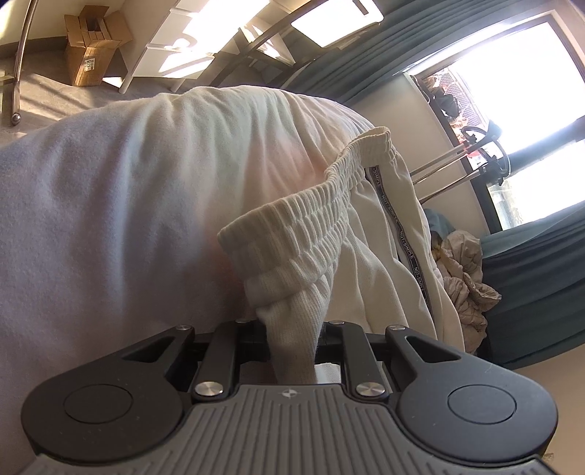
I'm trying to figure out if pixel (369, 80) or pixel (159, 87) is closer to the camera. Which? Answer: Pixel (159, 87)
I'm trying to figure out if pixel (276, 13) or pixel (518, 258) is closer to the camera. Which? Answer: Pixel (276, 13)
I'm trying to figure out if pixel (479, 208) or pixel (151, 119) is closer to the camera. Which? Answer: Pixel (151, 119)
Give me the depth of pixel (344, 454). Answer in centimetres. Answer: Approx. 4.0 cm
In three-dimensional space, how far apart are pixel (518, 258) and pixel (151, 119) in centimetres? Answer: Approx. 196.8 cm
